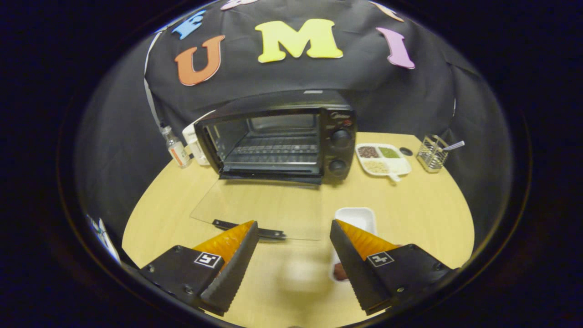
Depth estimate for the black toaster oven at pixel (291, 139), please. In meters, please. Approx. 0.467 m
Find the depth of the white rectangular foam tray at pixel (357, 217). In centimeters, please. Approx. 23.5 cm
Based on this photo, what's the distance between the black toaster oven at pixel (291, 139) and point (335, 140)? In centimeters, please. Approx. 23.8 cm
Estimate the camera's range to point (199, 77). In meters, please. Approx. 0.466 m
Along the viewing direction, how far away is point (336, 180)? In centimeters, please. Approx. 35.9 cm
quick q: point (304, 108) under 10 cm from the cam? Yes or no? No
